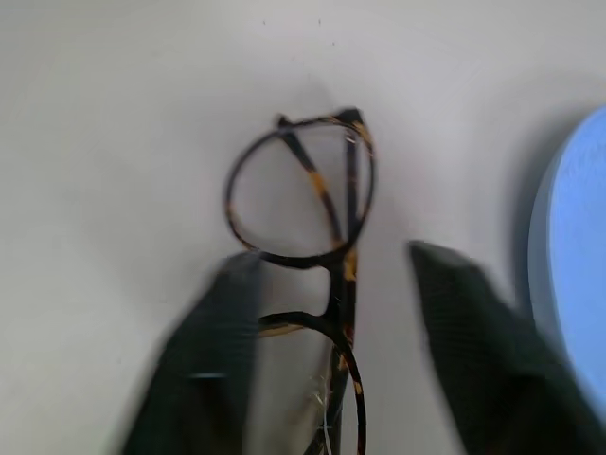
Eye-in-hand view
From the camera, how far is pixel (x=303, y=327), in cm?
11.4 cm.
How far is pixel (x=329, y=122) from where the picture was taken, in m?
0.143 m.
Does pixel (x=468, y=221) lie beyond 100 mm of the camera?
Yes.
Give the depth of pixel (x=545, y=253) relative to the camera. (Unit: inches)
5.4 in.
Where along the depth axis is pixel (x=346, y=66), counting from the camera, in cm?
15.6 cm.
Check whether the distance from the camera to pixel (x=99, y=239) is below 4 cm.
No.
